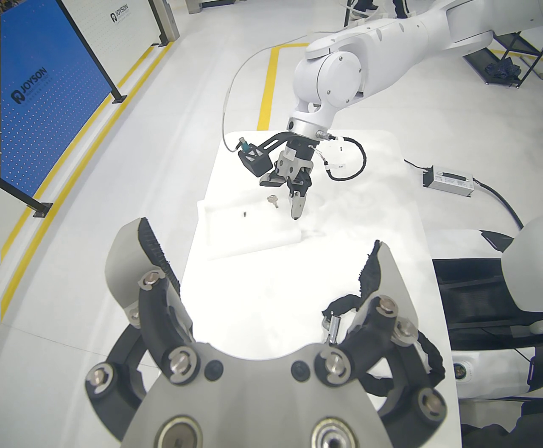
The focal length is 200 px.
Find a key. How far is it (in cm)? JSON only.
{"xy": [272, 199], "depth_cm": 56.7}
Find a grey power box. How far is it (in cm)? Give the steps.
Position in the image: (449, 184)
Opposite edges: (422, 174), (473, 186)
Apparent size = sqrt((473 - 422)^2 + (186 - 174)^2) = 52 px
Actual size ≈ 29.7 cm
Depth = focal length * actual size / apparent size = 200 * 29.7 / 52 = 114.2 cm
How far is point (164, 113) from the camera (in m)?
2.02
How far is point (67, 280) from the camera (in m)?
1.22
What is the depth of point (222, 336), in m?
0.43
